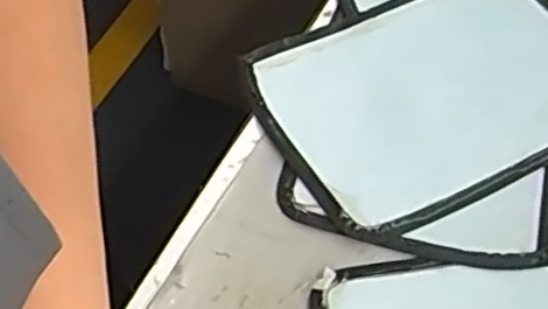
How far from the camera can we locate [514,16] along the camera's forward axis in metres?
0.534

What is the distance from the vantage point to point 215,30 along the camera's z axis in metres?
1.511

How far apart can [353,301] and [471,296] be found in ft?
0.199

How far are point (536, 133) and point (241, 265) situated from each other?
18.8 cm

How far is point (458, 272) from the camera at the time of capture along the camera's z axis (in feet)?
1.402

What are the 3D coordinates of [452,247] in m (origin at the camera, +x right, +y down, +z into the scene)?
(0.096, 0.051, 0.436)

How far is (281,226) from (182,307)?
0.242ft

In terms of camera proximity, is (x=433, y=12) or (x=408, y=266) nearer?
(x=408, y=266)

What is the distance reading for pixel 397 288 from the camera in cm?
42.4

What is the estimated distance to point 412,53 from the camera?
0.515 m

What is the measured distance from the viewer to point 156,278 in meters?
0.419

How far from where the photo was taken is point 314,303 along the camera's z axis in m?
0.415

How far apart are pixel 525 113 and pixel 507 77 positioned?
3.0cm

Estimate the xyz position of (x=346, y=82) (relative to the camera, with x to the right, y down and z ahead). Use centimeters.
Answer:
(4.5, -4.5, 50.0)

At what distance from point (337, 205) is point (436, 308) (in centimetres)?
7.8

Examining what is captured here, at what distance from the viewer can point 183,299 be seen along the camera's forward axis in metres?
0.414

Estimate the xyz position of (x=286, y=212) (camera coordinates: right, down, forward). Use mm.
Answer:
(7, 33, 452)

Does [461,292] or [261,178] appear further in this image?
[261,178]

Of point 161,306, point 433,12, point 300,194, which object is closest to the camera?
point 161,306

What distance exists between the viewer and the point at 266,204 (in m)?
0.454

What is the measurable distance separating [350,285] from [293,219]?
5.1 centimetres

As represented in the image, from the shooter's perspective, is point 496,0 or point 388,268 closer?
point 388,268

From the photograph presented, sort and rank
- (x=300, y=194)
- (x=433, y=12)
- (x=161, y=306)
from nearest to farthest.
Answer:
(x=161, y=306), (x=300, y=194), (x=433, y=12)
